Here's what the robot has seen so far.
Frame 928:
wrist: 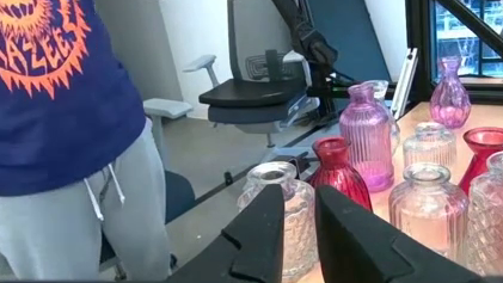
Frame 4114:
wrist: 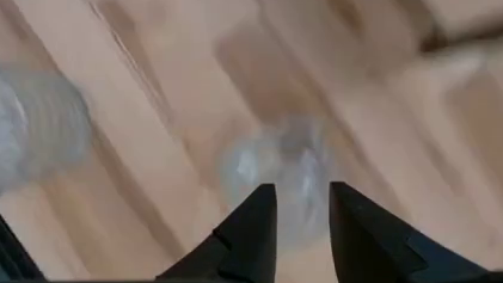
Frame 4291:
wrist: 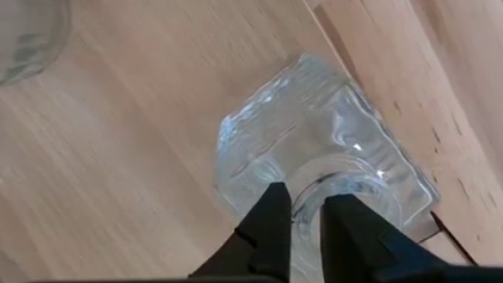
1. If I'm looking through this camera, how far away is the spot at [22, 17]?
0.129 metres
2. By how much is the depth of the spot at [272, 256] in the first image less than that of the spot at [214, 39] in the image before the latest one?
0.174 metres
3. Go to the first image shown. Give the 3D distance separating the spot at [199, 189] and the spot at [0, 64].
2.077 metres
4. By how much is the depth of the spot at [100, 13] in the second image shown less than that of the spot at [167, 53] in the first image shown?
3.513 metres
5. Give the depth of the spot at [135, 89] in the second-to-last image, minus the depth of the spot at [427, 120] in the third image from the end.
-0.407 metres
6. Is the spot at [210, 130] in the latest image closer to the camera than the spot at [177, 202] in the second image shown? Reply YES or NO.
YES
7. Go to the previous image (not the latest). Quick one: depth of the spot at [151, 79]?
0.248 metres
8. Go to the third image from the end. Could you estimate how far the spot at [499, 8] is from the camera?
2.936 metres
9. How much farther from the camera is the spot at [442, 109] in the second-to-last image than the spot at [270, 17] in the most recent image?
0.065 metres
